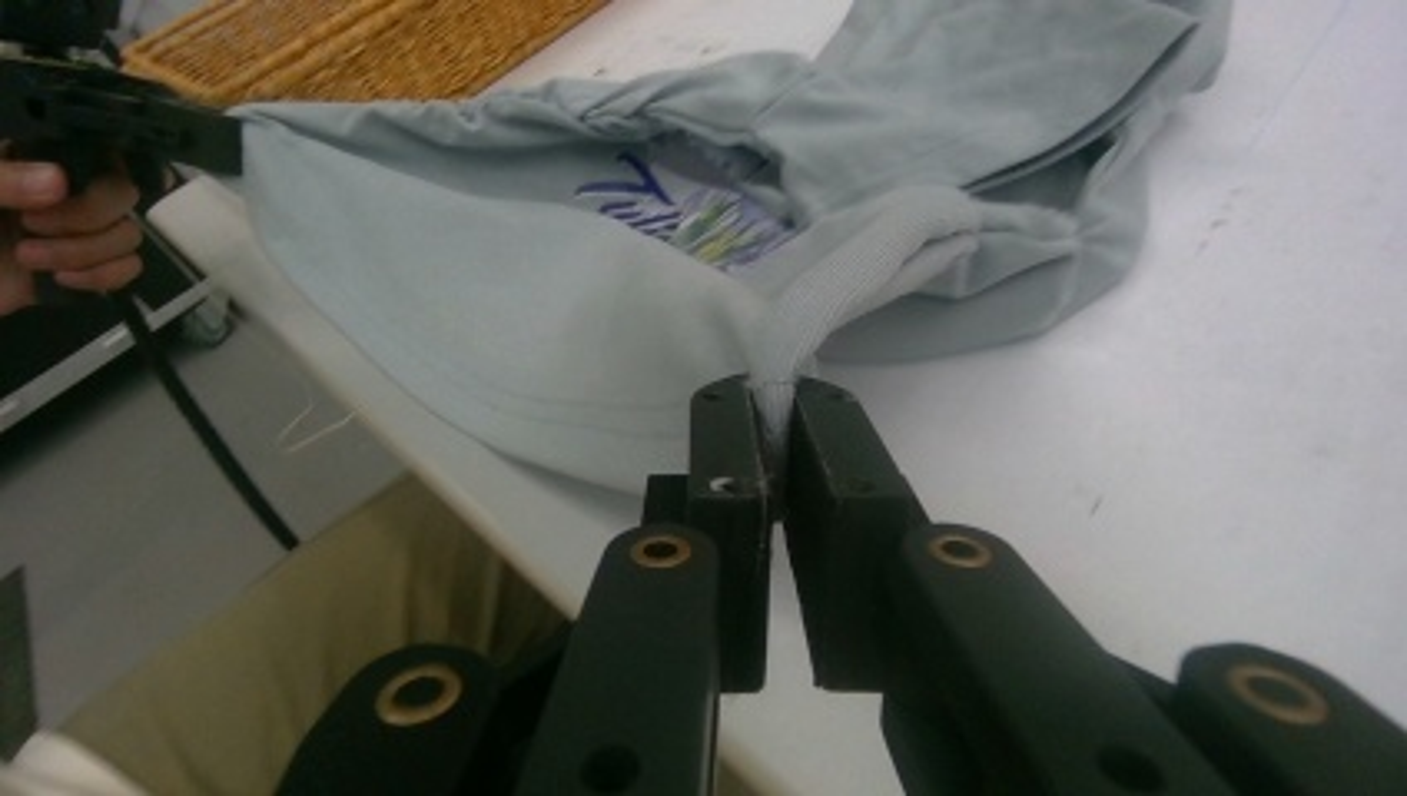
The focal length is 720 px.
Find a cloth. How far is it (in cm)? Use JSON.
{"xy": [579, 243], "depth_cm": 22.8}
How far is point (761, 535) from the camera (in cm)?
7.8
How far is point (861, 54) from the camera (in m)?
0.336
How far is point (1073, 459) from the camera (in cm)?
19.2
